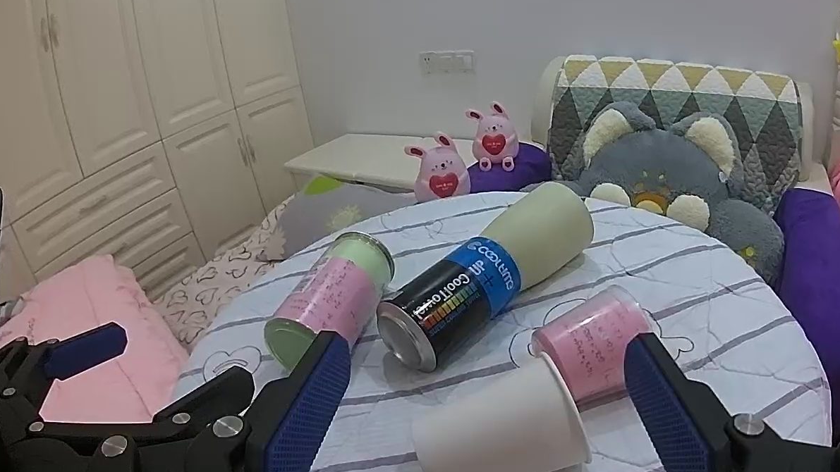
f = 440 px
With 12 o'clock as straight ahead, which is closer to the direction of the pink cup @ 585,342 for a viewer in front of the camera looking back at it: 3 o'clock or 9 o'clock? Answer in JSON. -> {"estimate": "9 o'clock"}
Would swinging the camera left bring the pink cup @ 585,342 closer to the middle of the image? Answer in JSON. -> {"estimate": "no"}
